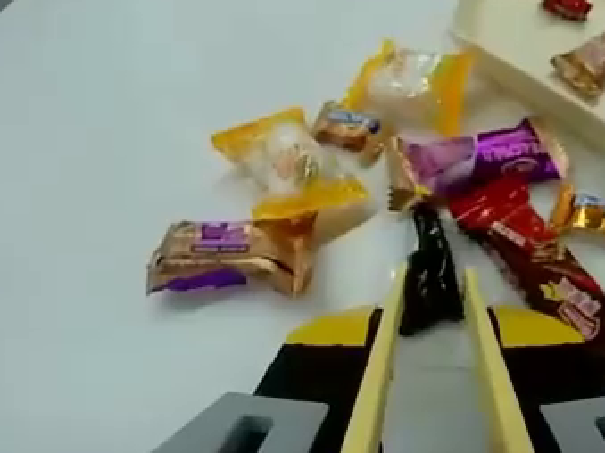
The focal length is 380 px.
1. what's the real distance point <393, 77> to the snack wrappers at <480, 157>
6.3 centimeters
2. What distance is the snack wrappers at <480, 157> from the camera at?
14.8 centimeters
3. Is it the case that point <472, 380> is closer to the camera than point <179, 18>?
Yes
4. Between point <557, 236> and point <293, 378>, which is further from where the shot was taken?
Point <557, 236>
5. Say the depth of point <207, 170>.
20.5 centimeters
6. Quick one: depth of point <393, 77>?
17.6 centimeters
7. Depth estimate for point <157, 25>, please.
30.6 centimeters
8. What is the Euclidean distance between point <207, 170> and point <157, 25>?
20.1 centimeters
